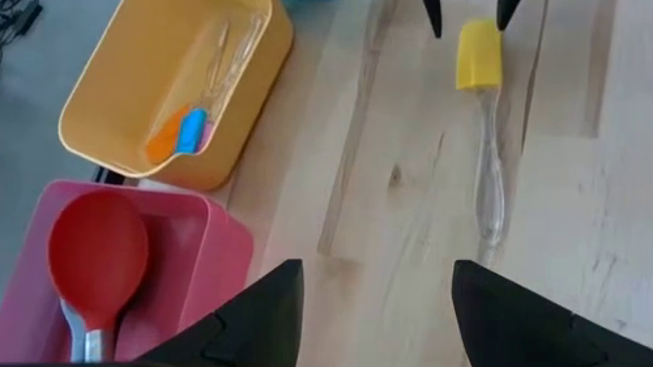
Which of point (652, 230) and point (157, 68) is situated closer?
point (652, 230)

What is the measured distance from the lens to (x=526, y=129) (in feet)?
0.935

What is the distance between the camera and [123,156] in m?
0.397

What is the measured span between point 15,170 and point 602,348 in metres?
2.476

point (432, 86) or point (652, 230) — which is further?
point (432, 86)

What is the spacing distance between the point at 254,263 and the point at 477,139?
0.194 m

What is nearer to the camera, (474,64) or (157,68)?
(474,64)

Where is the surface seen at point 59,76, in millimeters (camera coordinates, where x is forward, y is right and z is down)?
(2117, -1299, -520)

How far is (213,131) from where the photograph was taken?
1.085 feet

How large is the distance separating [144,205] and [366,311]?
0.211 meters

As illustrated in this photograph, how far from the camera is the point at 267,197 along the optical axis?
352mm

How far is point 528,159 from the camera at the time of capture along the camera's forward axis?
0.278m

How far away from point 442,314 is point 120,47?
0.353 m

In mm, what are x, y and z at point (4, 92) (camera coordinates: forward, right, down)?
(2275, -1682, -476)

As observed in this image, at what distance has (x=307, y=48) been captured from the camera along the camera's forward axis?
387 mm

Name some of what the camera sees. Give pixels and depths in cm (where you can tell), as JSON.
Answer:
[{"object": "clear handle", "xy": [491, 161]}, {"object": "red spoon", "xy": [101, 247], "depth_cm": 33.2}]

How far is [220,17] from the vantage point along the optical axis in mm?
433

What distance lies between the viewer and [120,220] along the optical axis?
0.341 meters
